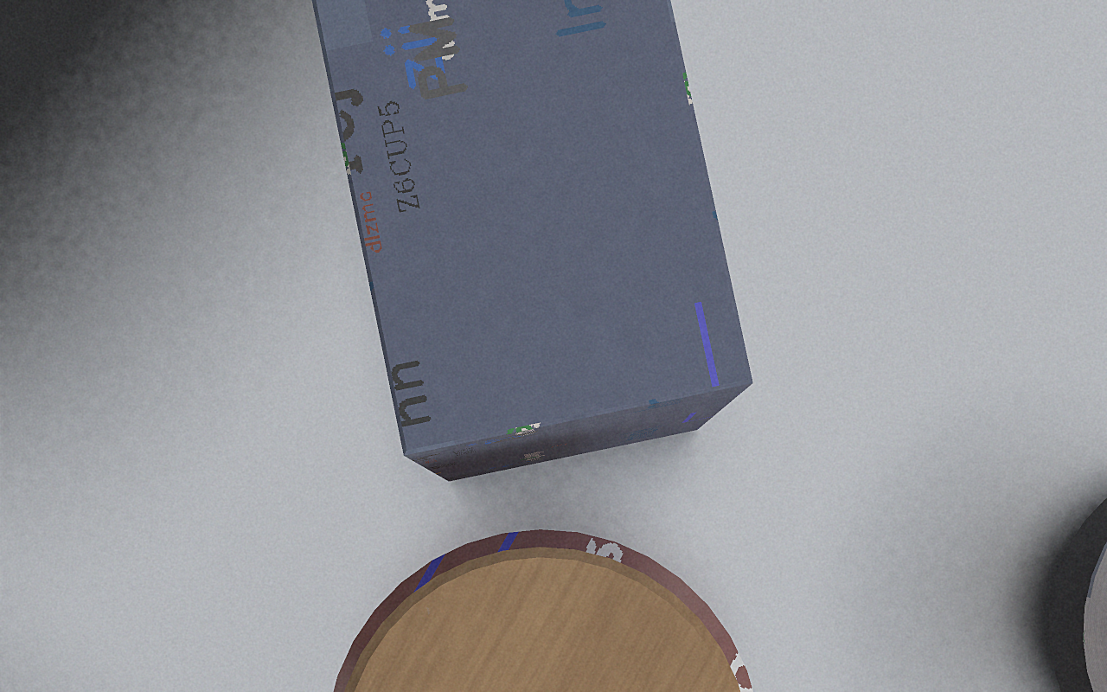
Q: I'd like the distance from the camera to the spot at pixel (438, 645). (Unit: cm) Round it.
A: 45 cm
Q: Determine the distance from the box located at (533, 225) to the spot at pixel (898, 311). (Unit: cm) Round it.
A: 20 cm
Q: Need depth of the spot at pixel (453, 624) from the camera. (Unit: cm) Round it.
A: 45 cm
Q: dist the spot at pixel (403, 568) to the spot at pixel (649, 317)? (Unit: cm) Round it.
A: 19 cm
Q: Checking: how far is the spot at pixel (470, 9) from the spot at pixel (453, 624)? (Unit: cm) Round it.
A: 12 cm
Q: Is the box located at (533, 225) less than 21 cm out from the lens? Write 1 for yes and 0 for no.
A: 0
